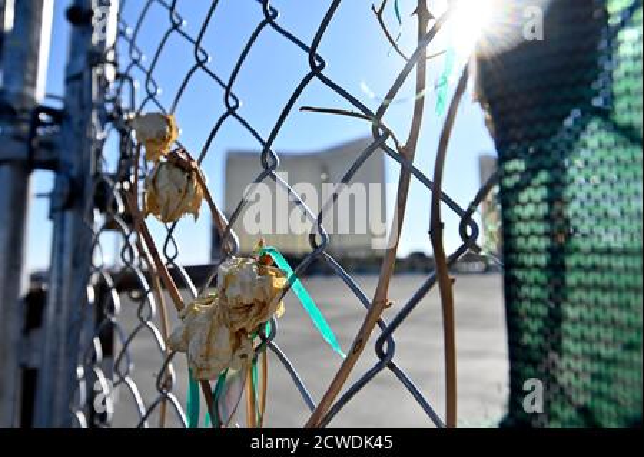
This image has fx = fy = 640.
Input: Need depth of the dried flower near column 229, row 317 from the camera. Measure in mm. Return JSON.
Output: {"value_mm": 301}
